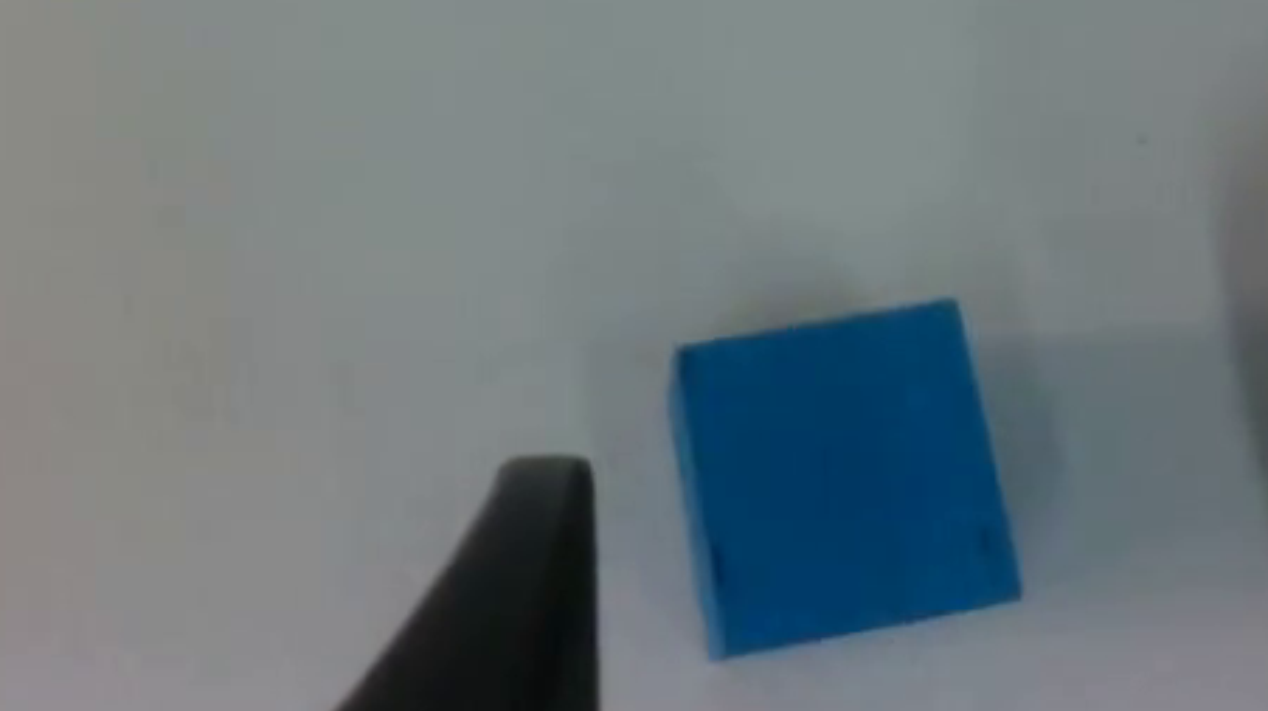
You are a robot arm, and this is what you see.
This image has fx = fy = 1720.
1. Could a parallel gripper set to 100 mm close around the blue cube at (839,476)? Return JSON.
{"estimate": true}
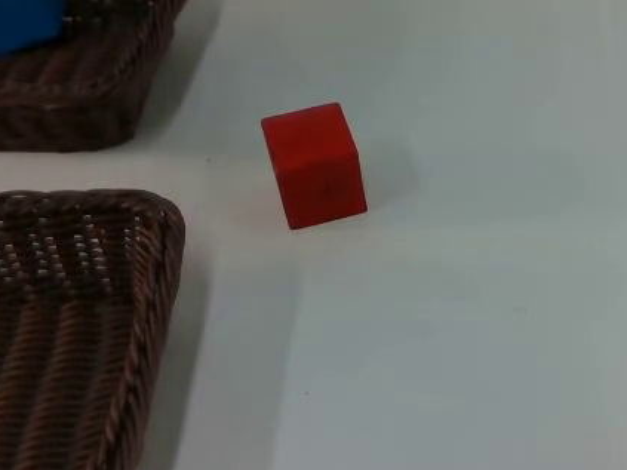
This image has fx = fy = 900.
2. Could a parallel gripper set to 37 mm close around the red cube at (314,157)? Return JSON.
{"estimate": false}
